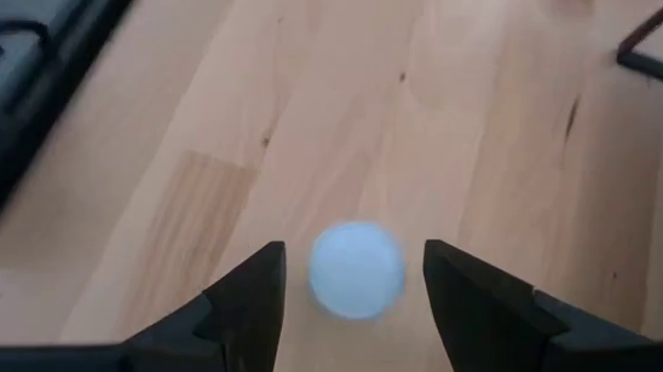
Estimate the camera's range to the point at 290,3. (Unit: m) A rough figure will do.
0.21 metres
How far does the camera sit from the point at 537,193? (Unit: m) A rough figure will do.
0.18 metres
How far is the point at 263,1 from where the picture was taken? (Unit: m) A rough figure will do.
0.21 metres
what depth is the point at 514,236 at
(Unit: m) A rough figure will do.
0.17 metres
What depth would a depth sensor at the camera report for the point at 501,134? (Unit: m) A rough figure will do.
0.19 metres
The point at 538,143 — depth? (Unit: m) A rough figure will do.
0.19 metres
Could you estimate how far the point at 0,109 is from the camera? (Unit: m) A rough figure will do.
0.16 metres
